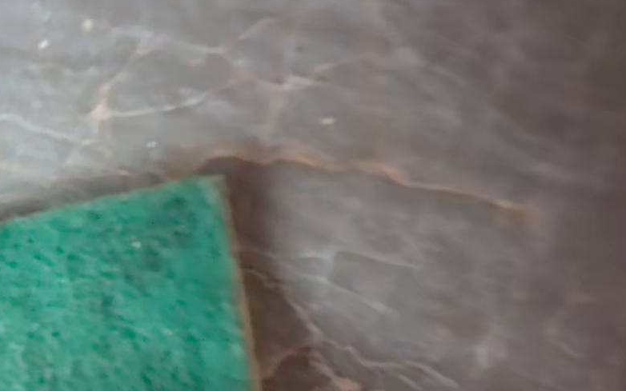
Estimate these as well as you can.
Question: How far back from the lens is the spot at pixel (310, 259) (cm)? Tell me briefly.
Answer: 10.3 cm from the camera.

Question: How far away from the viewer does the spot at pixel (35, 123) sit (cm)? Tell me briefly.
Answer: 9.5 cm, roughly.

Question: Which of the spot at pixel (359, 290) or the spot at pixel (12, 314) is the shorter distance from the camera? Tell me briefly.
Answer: Going with the spot at pixel (12, 314).

